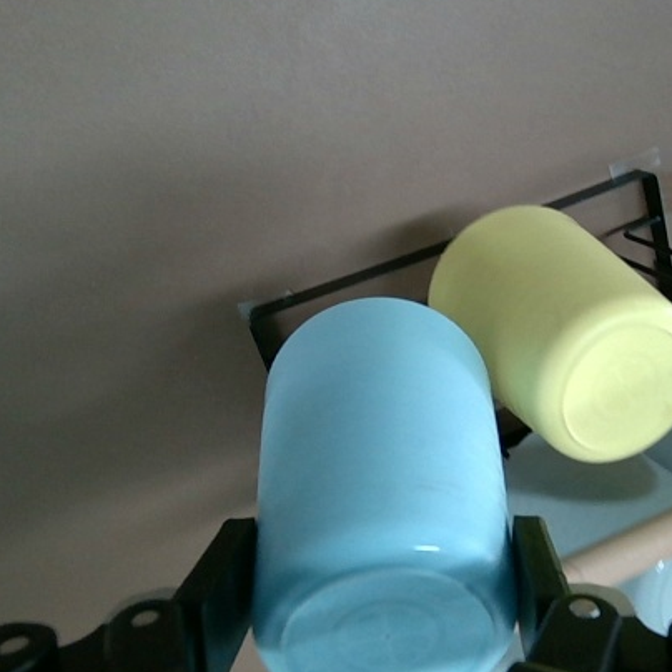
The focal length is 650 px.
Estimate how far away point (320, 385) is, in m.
0.17
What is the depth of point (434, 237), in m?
0.34
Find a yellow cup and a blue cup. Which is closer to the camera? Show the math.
Yellow cup: pixel (589, 353), depth ~ 19.2 cm
Blue cup: pixel (385, 569), depth ~ 12.5 cm
Comparison: 12.5 < 19.2
Answer: blue cup
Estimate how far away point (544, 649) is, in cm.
10.0
